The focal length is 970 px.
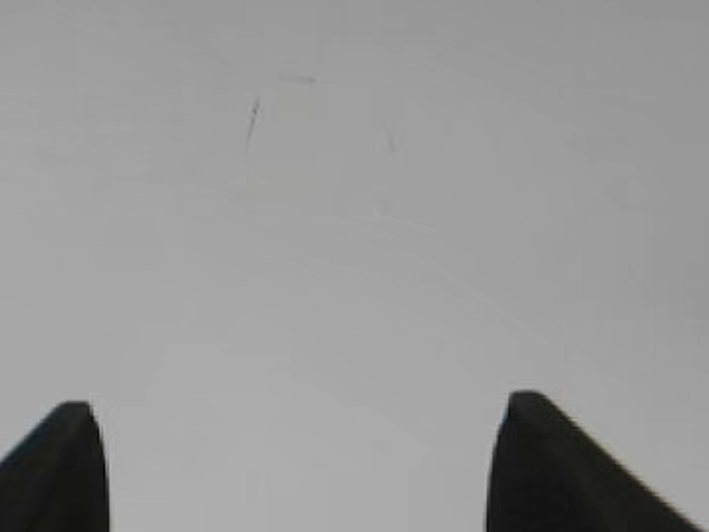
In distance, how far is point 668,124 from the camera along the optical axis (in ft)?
1.540

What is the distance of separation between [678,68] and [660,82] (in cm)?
1.6

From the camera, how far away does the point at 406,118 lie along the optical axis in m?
0.467

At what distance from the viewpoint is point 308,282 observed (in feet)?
1.325

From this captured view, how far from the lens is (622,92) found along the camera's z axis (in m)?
0.483

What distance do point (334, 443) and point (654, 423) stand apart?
119mm

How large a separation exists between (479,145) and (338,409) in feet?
0.512

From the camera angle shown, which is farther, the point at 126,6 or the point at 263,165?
the point at 126,6

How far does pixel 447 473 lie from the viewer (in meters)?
0.353

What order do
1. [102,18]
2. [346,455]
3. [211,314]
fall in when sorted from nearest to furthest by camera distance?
1. [346,455]
2. [211,314]
3. [102,18]

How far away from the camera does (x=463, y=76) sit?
48.6cm

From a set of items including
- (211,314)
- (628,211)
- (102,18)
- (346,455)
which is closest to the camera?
(346,455)

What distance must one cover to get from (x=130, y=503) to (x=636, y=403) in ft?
0.627

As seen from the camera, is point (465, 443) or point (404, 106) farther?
point (404, 106)

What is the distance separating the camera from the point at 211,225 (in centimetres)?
42.2

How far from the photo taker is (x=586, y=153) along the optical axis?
456 mm

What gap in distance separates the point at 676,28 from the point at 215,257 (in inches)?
10.80

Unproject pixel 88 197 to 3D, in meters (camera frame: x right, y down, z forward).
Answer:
(-0.118, -0.030, 0.429)

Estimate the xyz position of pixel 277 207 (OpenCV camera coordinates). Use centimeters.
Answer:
(-3.4, -2.6, 42.9)

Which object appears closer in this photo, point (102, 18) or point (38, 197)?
point (38, 197)

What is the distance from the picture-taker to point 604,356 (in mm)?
387

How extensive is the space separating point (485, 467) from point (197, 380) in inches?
4.46

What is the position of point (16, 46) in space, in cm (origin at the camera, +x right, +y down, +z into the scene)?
(-17.1, -11.1, 49.0)
